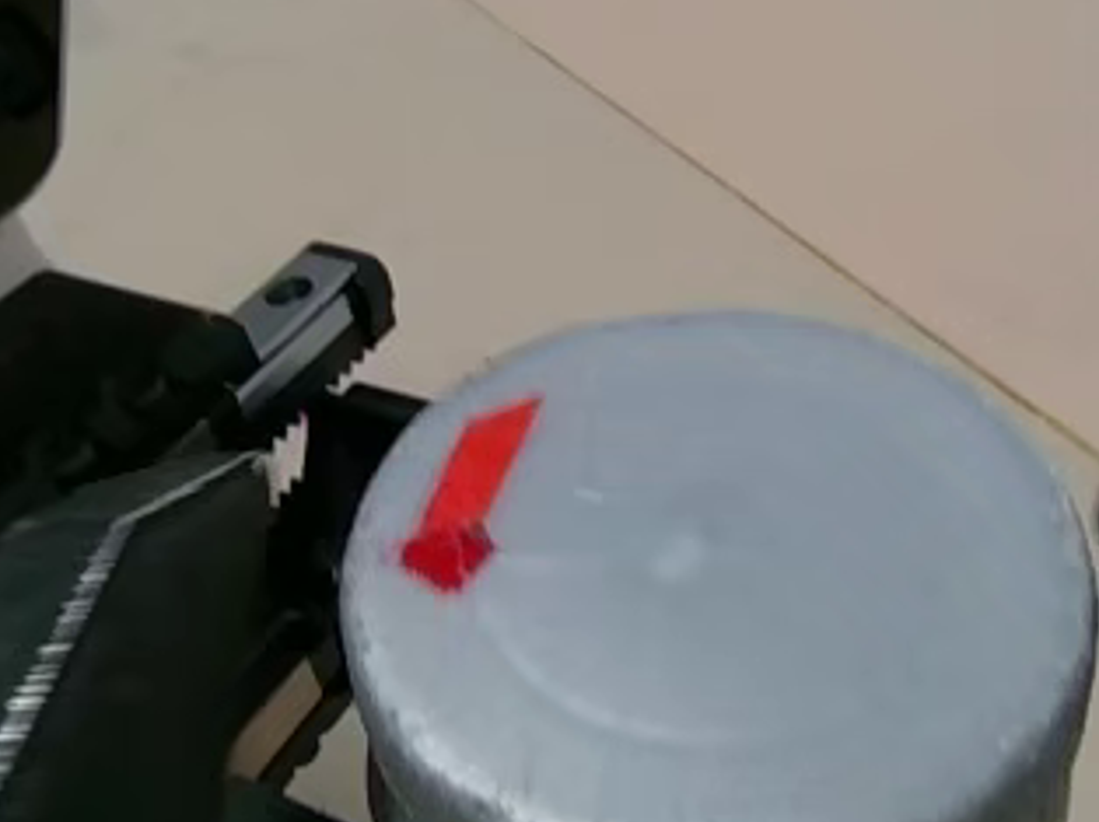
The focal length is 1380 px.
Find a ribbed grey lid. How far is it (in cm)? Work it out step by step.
Location: (708, 617)
Opposite edges: (347, 657), (1095, 622)
Size in pixels = sqrt((1095 - 347)**2 + (657 - 622)**2) = 749 px
Physical size ~ 4.9 cm
Distance from the camera = focal length * physical size / size in pixels = 1380 * 4.9 / 749 = 9.0 cm
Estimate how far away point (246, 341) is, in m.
0.15
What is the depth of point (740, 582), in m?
0.09
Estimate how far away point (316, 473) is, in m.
0.16
